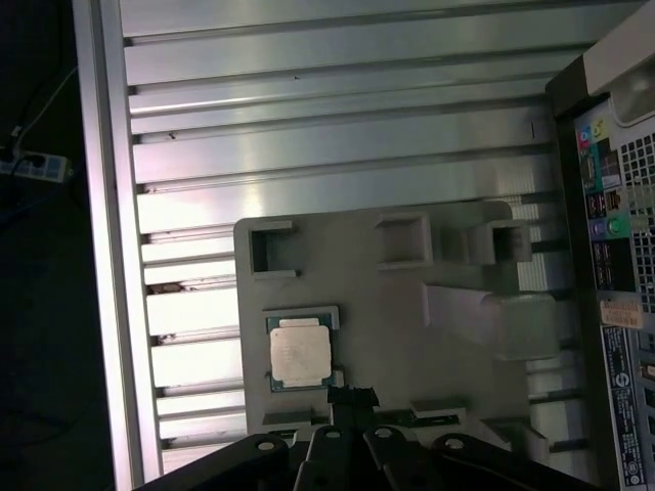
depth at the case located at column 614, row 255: 28.2 centimeters
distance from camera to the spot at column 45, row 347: 109.4 centimeters
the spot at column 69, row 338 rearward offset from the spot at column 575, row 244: 79.3 centimeters
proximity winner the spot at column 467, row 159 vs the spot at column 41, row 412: the spot at column 467, row 159
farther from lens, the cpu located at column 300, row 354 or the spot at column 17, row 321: the spot at column 17, row 321
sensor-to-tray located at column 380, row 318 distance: 31.1 centimeters
